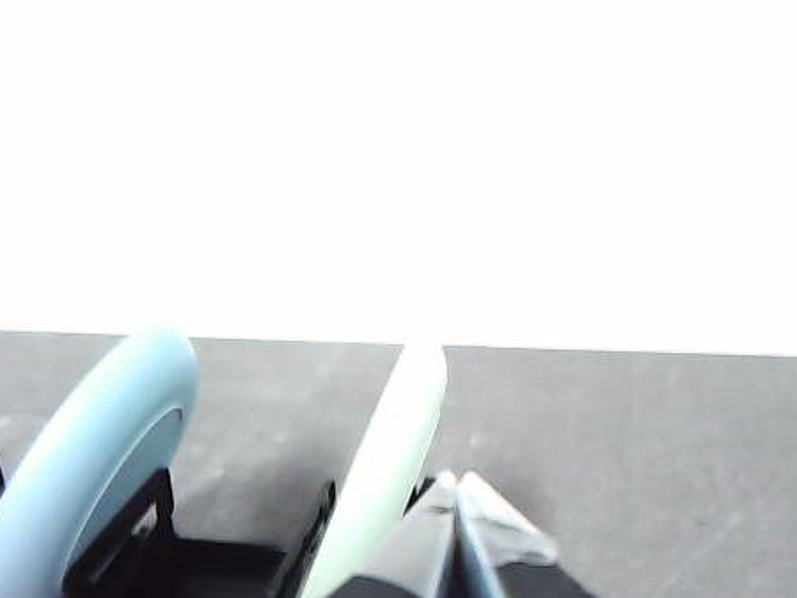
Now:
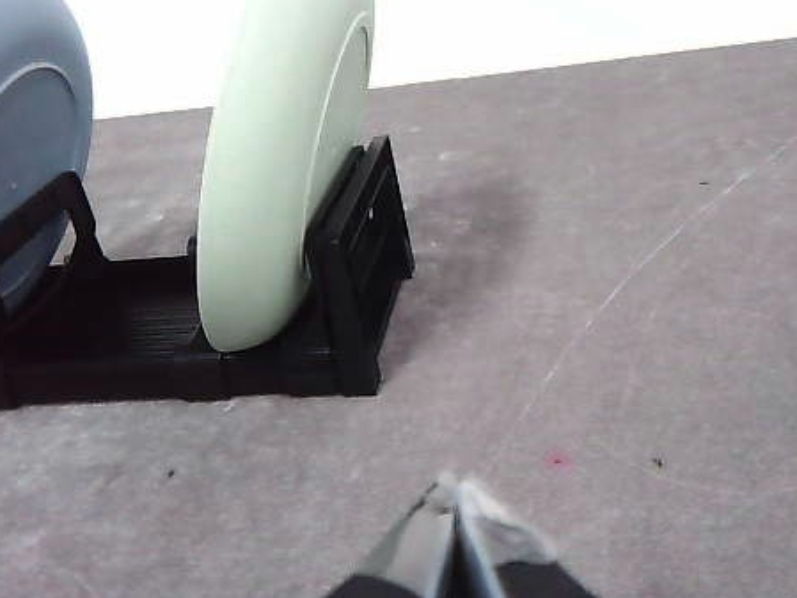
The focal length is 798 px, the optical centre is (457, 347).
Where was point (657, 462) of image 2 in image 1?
out of view
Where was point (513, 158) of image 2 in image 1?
[536, 456]
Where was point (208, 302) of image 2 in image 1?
out of view
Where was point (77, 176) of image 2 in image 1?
[167, 470]
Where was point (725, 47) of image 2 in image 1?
[728, 354]
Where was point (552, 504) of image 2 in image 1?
out of view
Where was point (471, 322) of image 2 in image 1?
out of view
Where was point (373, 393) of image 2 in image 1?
out of view
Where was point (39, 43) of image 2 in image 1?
[178, 392]
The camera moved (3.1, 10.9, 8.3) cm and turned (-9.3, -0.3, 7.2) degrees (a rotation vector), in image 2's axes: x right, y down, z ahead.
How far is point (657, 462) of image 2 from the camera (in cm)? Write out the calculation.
Match in image 1: out of view, so can't triangulate
Estimated depth: about 30.0 cm
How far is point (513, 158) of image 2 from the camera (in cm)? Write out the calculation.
Match in image 1: (536, 456)
Lens distortion: small
Without the rotation = (536, 456) rotated by (9.3, 0.3, -7.2) degrees = (544, 315)
Parallax in y = 315 - 158 = 157 px
Pixels from centre = 315 - 347 = -32 px
Depth = (focal length * move down - pixels from centre * move ahead) / parallax = (798 * 10.9 - (-32) * 8.3) / 157 = (8698.2 - (-265.6)) / 157 = 8963.8 / 157 = 57.1 cm
